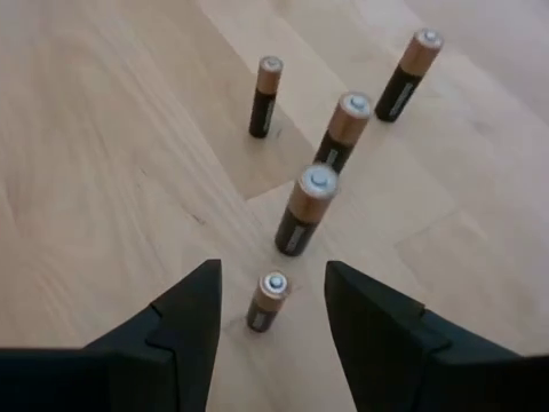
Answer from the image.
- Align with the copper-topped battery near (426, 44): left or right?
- Right.
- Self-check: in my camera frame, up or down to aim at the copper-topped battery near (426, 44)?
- Up.
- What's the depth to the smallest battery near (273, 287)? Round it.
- 11 cm.
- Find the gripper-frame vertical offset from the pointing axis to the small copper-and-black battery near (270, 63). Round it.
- 6 cm up.
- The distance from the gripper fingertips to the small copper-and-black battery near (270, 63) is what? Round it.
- 9 cm.
